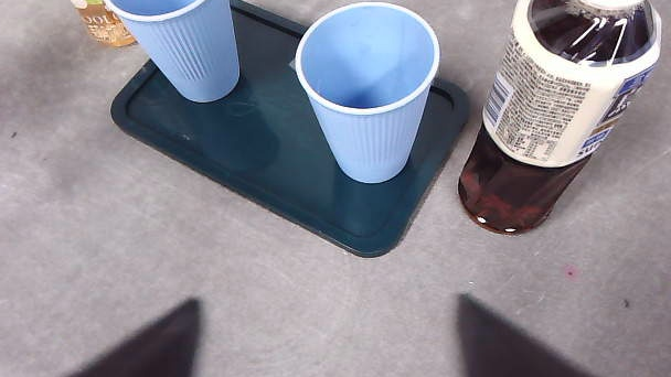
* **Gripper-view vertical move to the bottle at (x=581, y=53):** Up
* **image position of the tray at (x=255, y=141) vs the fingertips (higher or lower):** Higher
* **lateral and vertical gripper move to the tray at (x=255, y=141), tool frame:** Left by 6 centimeters, down by 3 centimeters
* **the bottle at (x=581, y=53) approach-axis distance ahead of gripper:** 10 centimeters
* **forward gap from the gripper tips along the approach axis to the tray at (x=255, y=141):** 28 centimeters
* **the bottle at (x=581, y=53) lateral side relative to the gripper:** Right
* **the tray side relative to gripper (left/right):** Left
